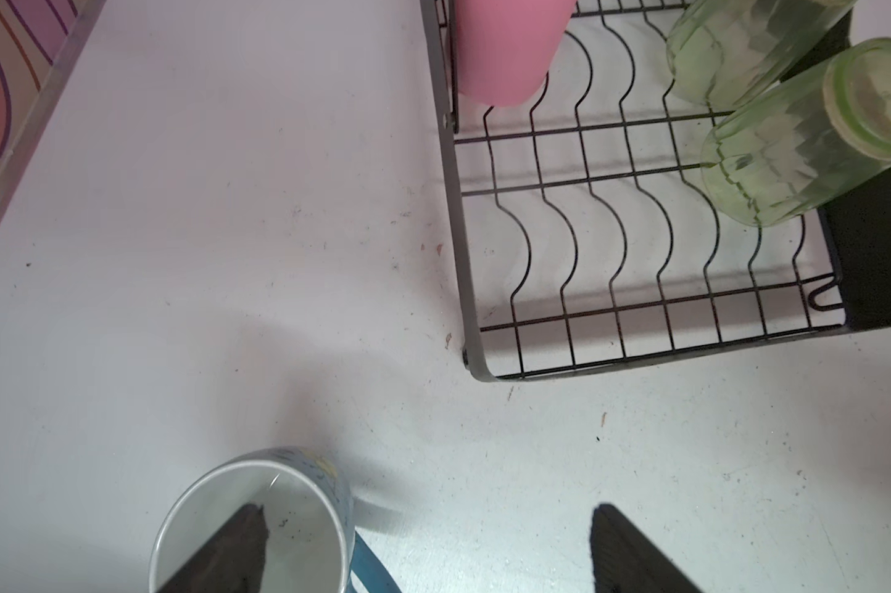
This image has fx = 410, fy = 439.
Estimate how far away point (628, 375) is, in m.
0.302
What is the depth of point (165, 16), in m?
0.327
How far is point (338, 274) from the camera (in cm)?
30.1
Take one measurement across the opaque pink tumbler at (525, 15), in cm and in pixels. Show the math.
Physical size ≈ 6.8 cm
Opposite edges: (455, 0), (567, 24)
Size in the image = √((567 - 455)² + (24 - 0)²) = 115 px
